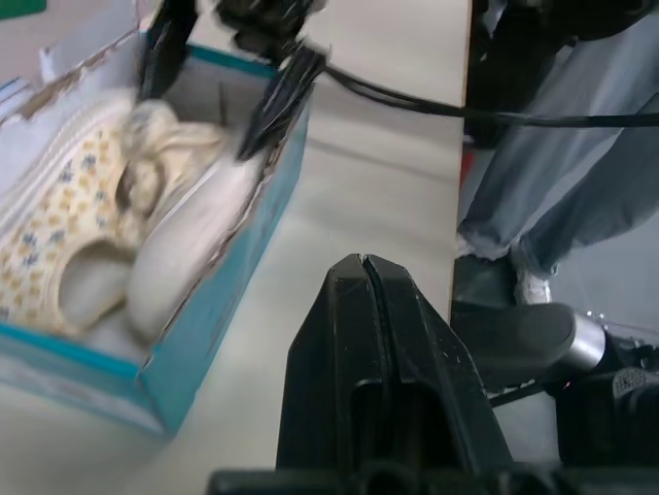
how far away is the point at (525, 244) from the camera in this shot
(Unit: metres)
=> 1.05 metres.
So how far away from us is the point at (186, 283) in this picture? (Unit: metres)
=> 0.19 metres.
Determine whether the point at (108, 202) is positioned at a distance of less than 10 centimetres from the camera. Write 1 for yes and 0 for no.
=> 0
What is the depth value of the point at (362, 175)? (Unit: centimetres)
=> 34 centimetres.
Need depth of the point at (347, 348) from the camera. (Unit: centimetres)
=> 6 centimetres.
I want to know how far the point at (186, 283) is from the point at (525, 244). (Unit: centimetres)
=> 103 centimetres.
